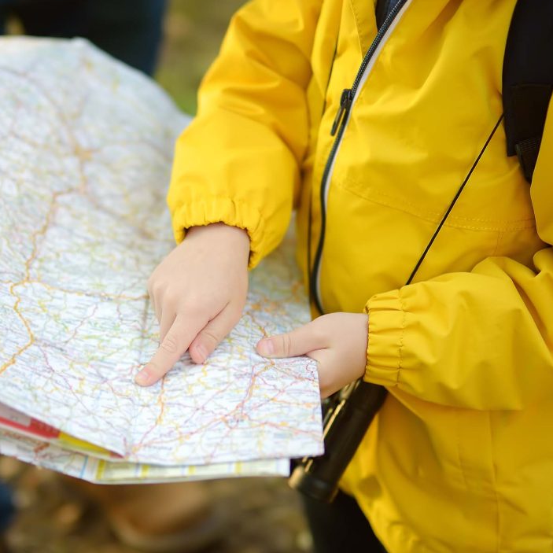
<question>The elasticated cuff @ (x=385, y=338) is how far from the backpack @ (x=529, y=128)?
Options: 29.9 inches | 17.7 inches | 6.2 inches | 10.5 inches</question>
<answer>6.2 inches</answer>
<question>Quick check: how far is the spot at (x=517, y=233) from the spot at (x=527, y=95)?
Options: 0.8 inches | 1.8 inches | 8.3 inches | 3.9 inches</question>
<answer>3.9 inches</answer>
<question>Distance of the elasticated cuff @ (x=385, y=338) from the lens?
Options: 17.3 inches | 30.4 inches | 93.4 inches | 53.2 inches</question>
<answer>30.4 inches</answer>
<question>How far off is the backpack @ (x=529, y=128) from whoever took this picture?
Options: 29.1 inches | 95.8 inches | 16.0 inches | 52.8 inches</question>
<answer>29.1 inches</answer>
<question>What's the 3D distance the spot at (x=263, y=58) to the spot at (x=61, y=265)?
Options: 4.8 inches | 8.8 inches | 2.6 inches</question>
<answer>8.8 inches</answer>
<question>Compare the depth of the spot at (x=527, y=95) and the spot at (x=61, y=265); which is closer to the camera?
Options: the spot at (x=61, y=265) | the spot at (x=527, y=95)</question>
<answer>the spot at (x=527, y=95)</answer>
